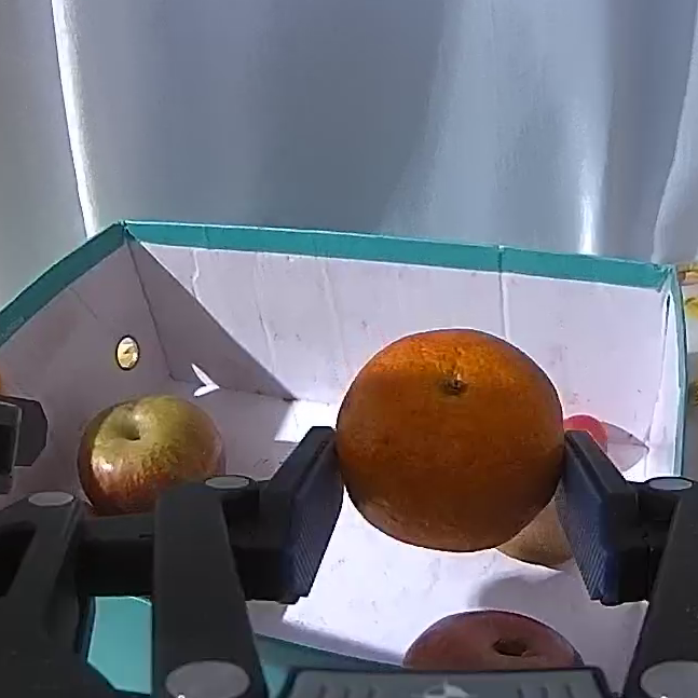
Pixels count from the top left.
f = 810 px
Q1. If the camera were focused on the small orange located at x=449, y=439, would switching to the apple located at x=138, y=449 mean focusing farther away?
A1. yes

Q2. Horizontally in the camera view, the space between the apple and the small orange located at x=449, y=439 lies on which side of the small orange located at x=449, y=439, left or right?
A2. left

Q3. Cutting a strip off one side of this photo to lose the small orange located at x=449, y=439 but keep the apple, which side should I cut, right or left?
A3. right

